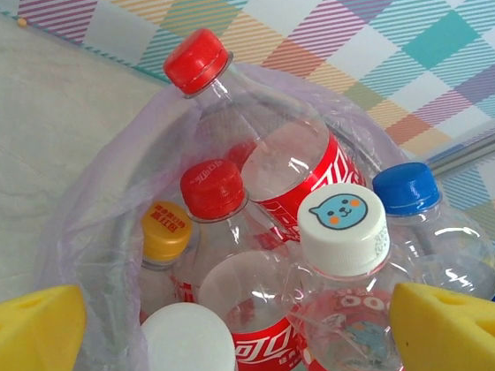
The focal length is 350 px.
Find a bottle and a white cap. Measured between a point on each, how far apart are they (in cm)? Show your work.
Bottle: pixel (452, 253), depth ≈ 17.6 cm
White cap: pixel (341, 218), depth ≈ 11.9 cm
Offset across the image ≈ 7.9 cm
Depth offset = 17.6 - 11.9 = 5.7 cm
Straight-line distance = √(offset across the image² + depth offset²) = √(7.9² + 5.7²) = 9.7 cm
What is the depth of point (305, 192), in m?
0.180
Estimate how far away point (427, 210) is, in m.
0.179
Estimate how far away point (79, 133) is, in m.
0.448
